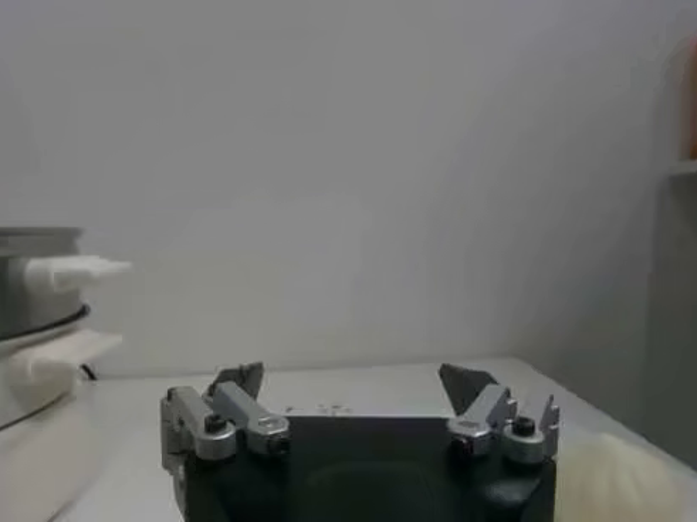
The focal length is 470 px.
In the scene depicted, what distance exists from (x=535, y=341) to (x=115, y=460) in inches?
22.89

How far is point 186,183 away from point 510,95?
0.475 metres

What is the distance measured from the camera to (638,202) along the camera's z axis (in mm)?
704

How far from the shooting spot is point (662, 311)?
72.8cm

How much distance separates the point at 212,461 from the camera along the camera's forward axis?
137mm

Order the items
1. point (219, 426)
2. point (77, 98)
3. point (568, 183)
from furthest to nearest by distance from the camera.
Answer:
point (568, 183), point (77, 98), point (219, 426)

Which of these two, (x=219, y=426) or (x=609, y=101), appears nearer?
(x=219, y=426)

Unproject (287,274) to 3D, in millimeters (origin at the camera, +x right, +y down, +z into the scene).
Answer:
(-89, 19, 667)

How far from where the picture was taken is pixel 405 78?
0.653 meters

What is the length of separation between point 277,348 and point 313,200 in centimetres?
21.9

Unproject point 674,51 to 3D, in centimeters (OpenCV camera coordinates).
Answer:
(47.1, -30.2, 68.5)

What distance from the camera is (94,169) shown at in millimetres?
627

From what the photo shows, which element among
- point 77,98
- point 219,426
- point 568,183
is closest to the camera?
point 219,426

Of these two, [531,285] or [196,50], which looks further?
[531,285]

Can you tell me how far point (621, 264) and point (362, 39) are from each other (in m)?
0.506

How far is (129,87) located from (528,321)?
660 mm

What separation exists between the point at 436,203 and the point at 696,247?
16.13 inches

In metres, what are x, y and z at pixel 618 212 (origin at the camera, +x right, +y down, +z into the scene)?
(0.401, -0.073, 0.703)

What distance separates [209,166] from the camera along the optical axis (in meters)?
0.641

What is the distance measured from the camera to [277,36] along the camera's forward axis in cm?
62.7

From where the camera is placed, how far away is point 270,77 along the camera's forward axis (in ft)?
2.081

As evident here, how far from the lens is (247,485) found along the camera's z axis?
127 mm
